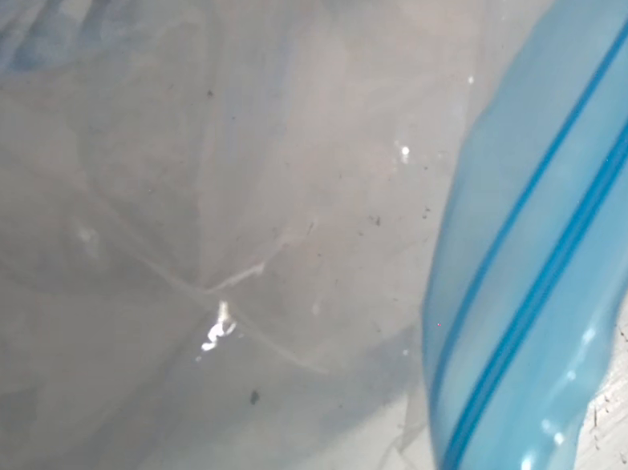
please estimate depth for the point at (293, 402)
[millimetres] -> It's roughly 187 millimetres from the lens.
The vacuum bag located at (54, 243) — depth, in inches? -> About 7.5 inches from the camera.
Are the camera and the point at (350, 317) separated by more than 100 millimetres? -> Yes
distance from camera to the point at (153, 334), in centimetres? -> Roughly 18.9 centimetres.
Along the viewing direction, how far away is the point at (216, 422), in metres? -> Around 0.187 metres.
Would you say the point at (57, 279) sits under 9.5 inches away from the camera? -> Yes
